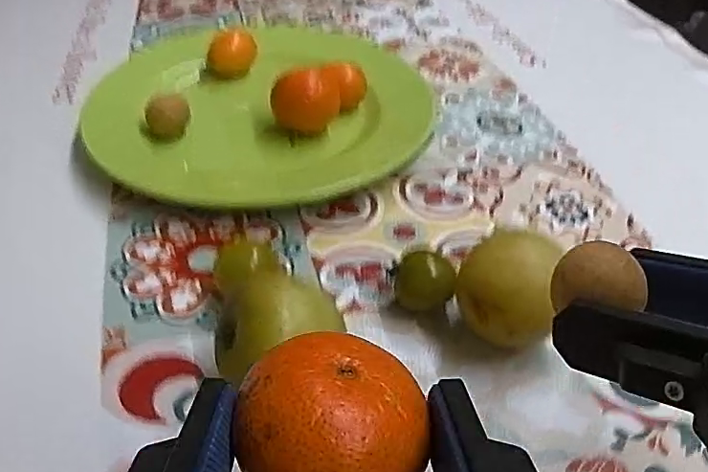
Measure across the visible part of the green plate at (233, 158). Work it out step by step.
Physical span ≈ 21.2 cm
Edges: (78, 130), (433, 105)
Span in pixels = √((433 − 78)² + (130 − 105)²) = 356 px
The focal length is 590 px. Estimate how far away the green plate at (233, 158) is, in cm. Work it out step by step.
Distance = focal length × physical span / span in pixels = 590 × 21.2 / 356 = 35.1 cm
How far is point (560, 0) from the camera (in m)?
0.598
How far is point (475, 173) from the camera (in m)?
0.331
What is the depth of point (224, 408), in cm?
10.9
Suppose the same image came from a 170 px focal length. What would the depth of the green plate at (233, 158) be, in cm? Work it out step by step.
Distance = focal length × physical span / span in pixels = 170 × 21.2 / 356 = 10.1 cm
